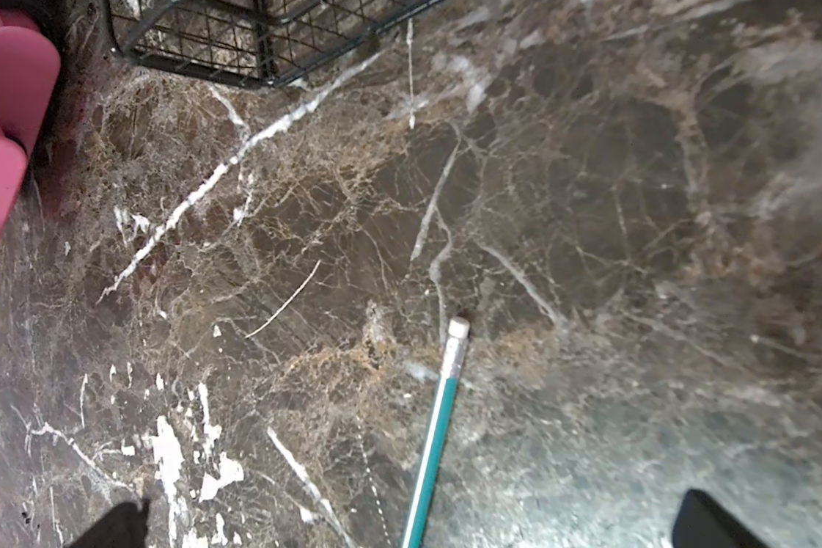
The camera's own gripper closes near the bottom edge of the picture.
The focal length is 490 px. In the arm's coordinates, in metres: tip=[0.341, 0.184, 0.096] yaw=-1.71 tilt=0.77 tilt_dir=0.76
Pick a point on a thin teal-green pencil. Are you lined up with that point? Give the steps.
Thin teal-green pencil: pixel (445, 389)
Spot straight below the gripper: (556, 414)
Error right in the picture ≈ -0.039 m
Error up in the picture ≈ 0.003 m
Picture right, in the arm's axes = (cos(yaw), sin(yaw)) = (cos(-1.71), sin(-1.71)) = (-0.139, -0.990)
Picture up, in the arm's axes = (-sin(yaw), cos(yaw)) = (0.990, -0.139)
Move = error right × picture right + error up × picture up = -0.039 × (-0.139, -0.990) + 0.003 × (0.990, -0.139) = (0.008, 0.038) m
Goal = tip + move = (0.341, 0.184) + (0.008, 0.038) = (0.349, 0.222) m
Length of the move = √(0.008² + 0.038²) = 0.039 m
Lined up (within 0.02 m)? 0.039 ≥ 0.02, so no
